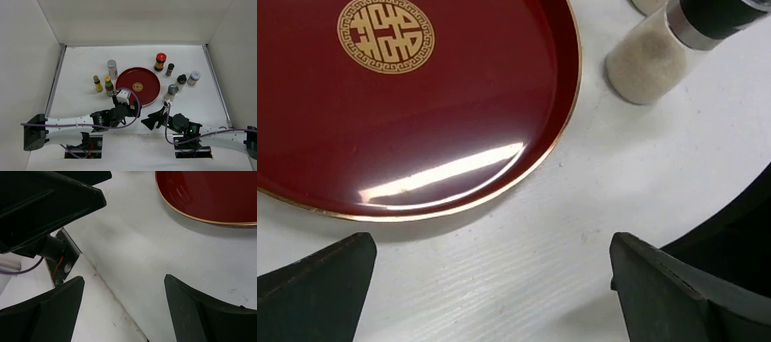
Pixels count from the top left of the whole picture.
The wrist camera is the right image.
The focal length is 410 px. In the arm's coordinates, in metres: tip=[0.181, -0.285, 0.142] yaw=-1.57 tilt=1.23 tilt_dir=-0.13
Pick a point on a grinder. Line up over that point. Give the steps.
Grinder: pixel (688, 26)
Where the gripper would land: (429, 283)
Offset right in the picture ≈ 0.156 m
Offset up in the picture ≈ 0.174 m
Picture right, in the arm's axes = (cos(yaw), sin(yaw)) = (cos(-1.57), sin(-1.57)) = (0.001, -1.000)
Picture up, in the arm's axes = (-sin(yaw), cos(yaw)) = (1.000, 0.001)
Move = offset right × picture right + offset up × picture up = 0.156 × (0.001, -1.000) + 0.174 × (1.000, 0.001) = (0.174, -0.156) m
New position = tip + move = (0.181, -0.285) + (0.174, -0.156) = (0.355, -0.441) m
Distance to move = √(0.174² + (-0.156)²) = 0.234 m
Lined up before the move (within 0.02 m)? 0.234 ≥ 0.02, so no
